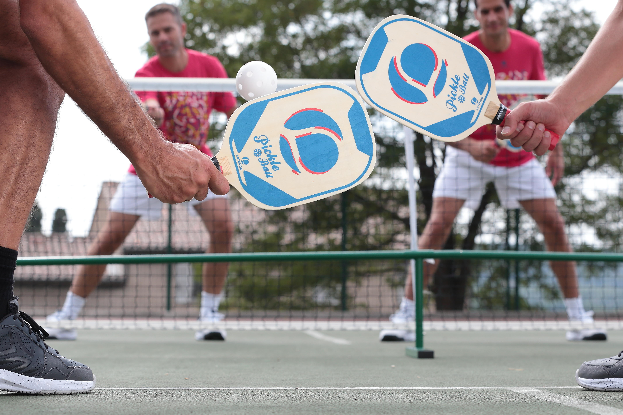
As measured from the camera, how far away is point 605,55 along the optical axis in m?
2.30

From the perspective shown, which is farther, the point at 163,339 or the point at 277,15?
the point at 277,15

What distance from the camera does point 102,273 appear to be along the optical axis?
4.52 metres

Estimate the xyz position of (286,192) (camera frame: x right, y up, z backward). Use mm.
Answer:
(-79, 47, -2095)

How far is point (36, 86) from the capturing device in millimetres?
1956

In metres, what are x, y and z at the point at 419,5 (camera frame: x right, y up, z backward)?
(2.51, 4.69, -15.12)

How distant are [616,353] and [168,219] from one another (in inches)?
234

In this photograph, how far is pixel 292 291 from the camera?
41.6 ft

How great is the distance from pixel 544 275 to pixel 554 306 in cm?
286

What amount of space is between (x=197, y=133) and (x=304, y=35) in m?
11.7

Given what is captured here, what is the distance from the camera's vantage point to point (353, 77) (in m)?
14.3

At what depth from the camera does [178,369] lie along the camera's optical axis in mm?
2814

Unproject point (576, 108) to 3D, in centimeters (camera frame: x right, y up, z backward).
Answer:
(91, 34, -224)

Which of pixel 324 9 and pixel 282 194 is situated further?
pixel 324 9

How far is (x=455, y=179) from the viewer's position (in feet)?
15.2

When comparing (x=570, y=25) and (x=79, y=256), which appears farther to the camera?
(x=570, y=25)

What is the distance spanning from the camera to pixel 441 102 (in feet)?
7.21

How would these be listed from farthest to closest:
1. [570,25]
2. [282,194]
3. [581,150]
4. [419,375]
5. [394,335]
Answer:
1. [570,25]
2. [581,150]
3. [394,335]
4. [419,375]
5. [282,194]

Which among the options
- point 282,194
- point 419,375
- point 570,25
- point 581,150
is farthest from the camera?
point 570,25

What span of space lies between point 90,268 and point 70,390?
106 inches

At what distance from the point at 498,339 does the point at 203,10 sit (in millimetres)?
13179

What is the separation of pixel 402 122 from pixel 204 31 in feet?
47.8

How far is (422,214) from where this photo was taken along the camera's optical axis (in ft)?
35.5
